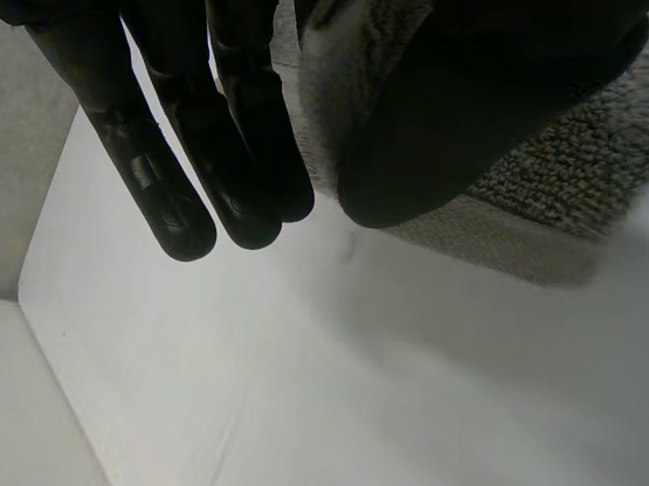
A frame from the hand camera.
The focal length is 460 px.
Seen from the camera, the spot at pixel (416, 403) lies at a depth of 0.20 metres.
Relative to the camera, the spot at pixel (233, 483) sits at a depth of 0.26 metres.
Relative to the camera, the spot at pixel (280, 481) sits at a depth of 0.24 metres.
